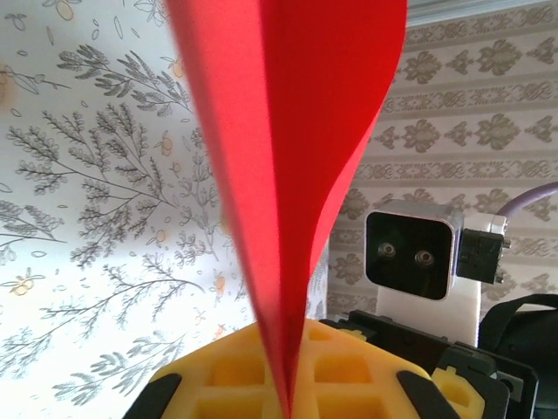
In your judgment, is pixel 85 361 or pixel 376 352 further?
pixel 85 361

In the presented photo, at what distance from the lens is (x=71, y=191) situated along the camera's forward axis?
190 millimetres

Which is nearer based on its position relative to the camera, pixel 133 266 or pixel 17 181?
pixel 17 181

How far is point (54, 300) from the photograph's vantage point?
0.599 ft

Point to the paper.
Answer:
[288,148]

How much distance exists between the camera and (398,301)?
7.37 inches

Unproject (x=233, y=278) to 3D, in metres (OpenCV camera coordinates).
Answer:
(-0.050, 0.070, 0.348)

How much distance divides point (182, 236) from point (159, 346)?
85 mm

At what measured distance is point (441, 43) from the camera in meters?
0.678

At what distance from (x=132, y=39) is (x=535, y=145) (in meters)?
0.673

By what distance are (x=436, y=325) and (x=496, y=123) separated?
0.599m

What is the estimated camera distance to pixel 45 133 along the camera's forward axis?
0.176 m

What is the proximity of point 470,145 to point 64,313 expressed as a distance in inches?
27.28

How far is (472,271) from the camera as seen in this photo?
0.510 ft

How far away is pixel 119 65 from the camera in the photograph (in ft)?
0.711

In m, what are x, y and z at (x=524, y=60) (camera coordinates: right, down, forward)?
(0.446, -0.275, 0.618)

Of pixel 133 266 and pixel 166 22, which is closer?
pixel 133 266

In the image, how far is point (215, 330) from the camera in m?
0.321
